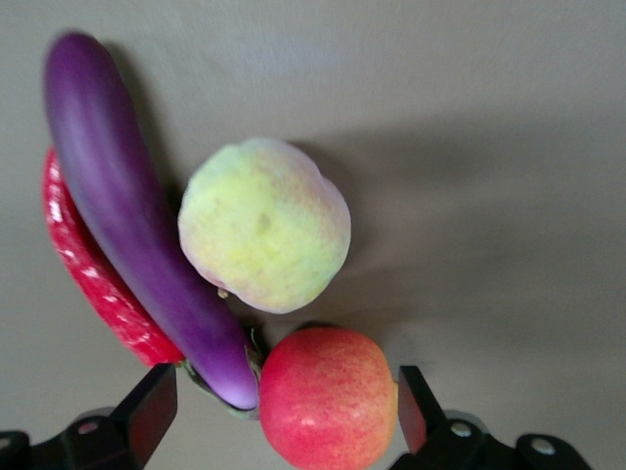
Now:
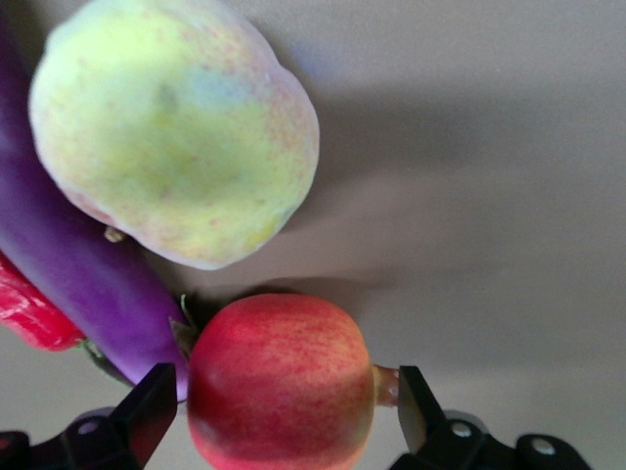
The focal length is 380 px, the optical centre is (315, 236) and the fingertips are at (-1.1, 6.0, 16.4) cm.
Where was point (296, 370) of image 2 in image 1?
[338, 382]
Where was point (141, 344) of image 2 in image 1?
[225, 365]
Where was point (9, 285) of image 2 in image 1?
[137, 323]
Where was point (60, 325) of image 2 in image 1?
[168, 351]
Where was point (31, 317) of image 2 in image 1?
[150, 345]
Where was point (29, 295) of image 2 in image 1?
[150, 330]
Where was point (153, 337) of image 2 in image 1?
[233, 360]
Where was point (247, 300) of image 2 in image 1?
[301, 332]
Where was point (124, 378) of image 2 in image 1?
[211, 390]
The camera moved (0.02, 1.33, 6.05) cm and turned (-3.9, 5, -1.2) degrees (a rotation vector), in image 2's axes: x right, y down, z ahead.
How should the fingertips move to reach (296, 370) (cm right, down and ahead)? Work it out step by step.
Same point in image 1: (338, 382)
Lens distortion: small, but the point shifts too little to triangulate reliably
Depth ≈ 13.2 cm
Right of the camera = (x − centre x) × depth / focal length = (296 − 315) × 13.2 / 380 = -0.7 cm
Down from the camera = (y − centre y) × depth / focal length = (370 − 236) × 13.2 / 380 = 4.7 cm
Offset = (right, down, depth) − fingertips = (-0.7, 4.7, 13.2) − (-1.1, 6.0, 16.4) = (0.4, -1.3, -3.2) cm
Between the fingers? maybe
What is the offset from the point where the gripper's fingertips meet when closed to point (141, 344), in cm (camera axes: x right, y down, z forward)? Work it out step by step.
Same point in image 1: (225, 365)
Lens distortion: small
Corrected for the turn = (225, 365) rotated by (3.9, -5, 1.2) degrees = (189, 337)
Parallax in x = 189 − 141 = 48 px
Pixels from centre = 189 − 315 = -126 px
Depth = (focal length × move right − pixels from centre × move ahead) / parallax = (380 × 0.02 − (-126) × 6.05) / 48 = (7.6 − (-762.3)) / 48 = 769.9 / 48 = 16.0 cm
Right of the camera = (x − centre x) × depth / focal length = (141 − 315) × 16.0 / 380 = -7.3 cm
Down from the camera = (y − centre y) × depth / focal length = (344 − 236) × 16.0 / 380 = 4.5 cm
Offset = (right, down, depth) − fingertips = (-7.3, 4.5, 16.0) − (-1.1, 6.0, 16.4) = (-6.2, -1.5, -0.4) cm
Between the fingers? no
